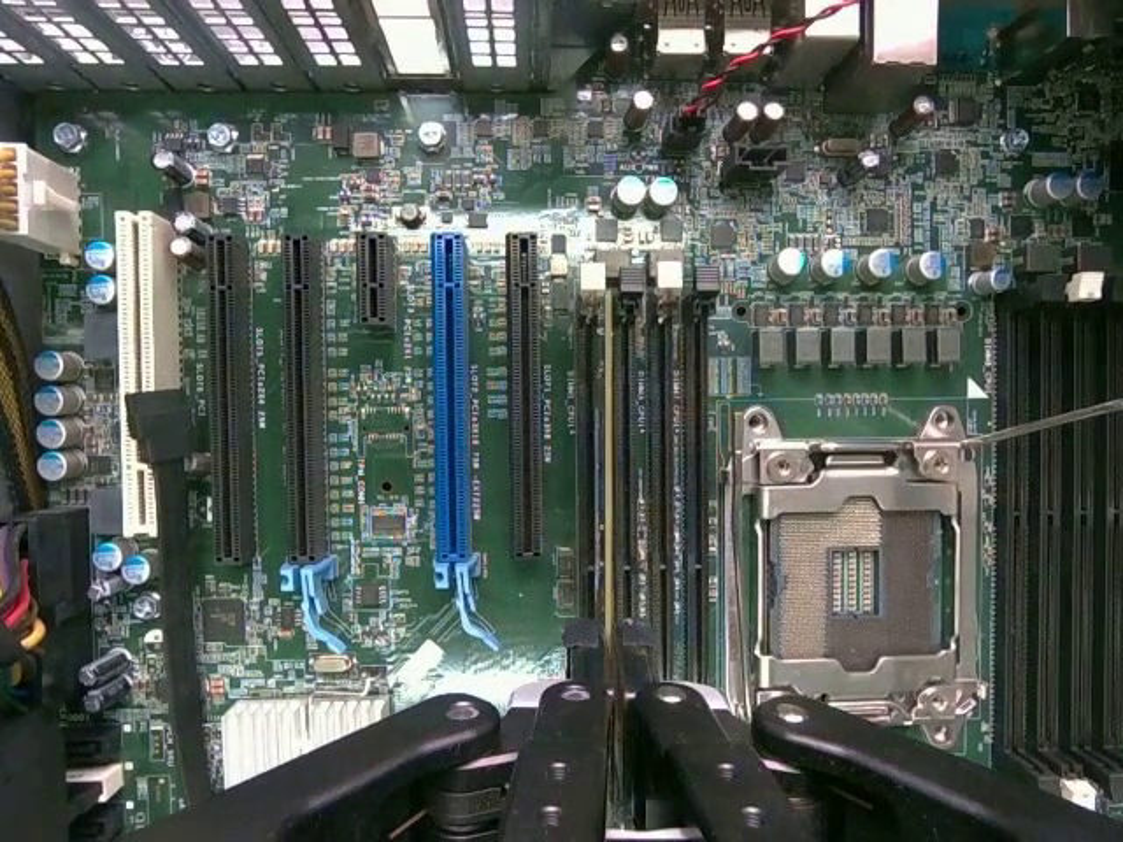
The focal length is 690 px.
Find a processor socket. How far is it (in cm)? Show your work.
Pixel: (855, 534)
Edge pixels: (741, 577), (976, 577)
Span in pixels = 976 - 741 = 235 px
Physical span ≈ 7.1 cm
Distance from the camera = focal length * physical span / span in pixels = 690 * 7.1 / 235 = 20.8 cm
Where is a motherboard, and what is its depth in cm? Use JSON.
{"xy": [523, 367], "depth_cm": 19.4}
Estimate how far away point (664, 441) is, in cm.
19.7
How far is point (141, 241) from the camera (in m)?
0.178
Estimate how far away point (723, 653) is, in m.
0.200
